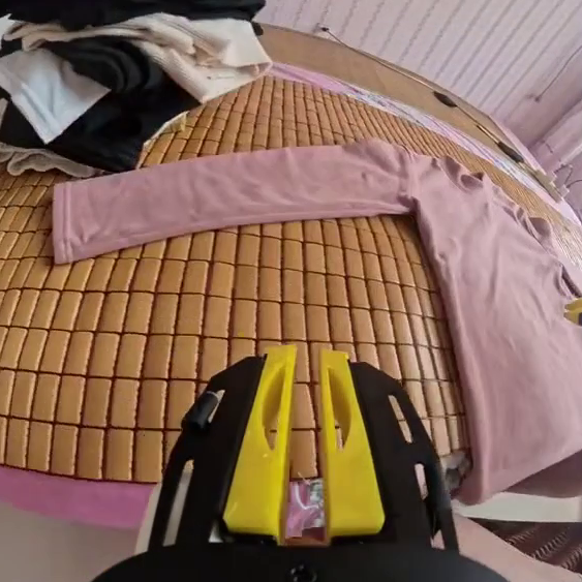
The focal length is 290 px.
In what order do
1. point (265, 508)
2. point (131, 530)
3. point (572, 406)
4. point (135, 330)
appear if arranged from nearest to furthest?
point (265, 508) < point (131, 530) < point (135, 330) < point (572, 406)

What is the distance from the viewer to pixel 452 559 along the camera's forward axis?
0.115ft

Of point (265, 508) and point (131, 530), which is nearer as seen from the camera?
point (265, 508)

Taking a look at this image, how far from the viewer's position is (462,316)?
1.094ft

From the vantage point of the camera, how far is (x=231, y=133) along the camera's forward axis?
432 millimetres

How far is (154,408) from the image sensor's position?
19.7 centimetres

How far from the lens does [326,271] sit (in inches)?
12.48

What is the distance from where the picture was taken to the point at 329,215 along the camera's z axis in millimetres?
366

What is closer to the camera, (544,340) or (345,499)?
(345,499)

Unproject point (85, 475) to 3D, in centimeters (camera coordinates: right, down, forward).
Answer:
(-15.5, 12.4, 15.4)

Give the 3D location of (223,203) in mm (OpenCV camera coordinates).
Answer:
(-77, -102, 328)

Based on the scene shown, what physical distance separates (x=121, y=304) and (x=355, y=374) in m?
0.221

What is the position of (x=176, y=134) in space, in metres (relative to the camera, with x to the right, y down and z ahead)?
(-0.175, -0.243, 0.403)

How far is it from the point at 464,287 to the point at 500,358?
0.361 feet

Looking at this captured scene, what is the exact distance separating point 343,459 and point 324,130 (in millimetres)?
574

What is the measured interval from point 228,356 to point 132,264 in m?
0.132

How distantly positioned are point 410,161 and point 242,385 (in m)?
0.550

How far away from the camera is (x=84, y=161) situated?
291mm

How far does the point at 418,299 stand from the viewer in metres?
0.335

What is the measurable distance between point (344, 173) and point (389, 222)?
10.3 cm

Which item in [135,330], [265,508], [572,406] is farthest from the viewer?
[572,406]

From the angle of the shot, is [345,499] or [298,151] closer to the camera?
[345,499]

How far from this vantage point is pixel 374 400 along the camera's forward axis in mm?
87
